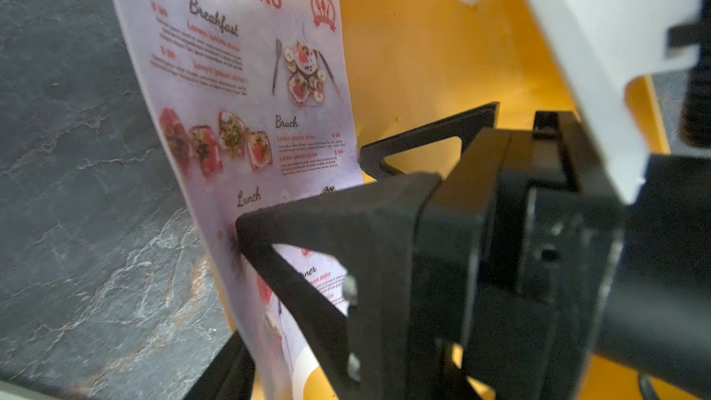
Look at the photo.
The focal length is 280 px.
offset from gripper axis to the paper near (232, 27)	40 millimetres to the left; 86 millimetres up
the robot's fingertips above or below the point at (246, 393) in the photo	above
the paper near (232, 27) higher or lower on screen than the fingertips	higher
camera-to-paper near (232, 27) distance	121 millimetres
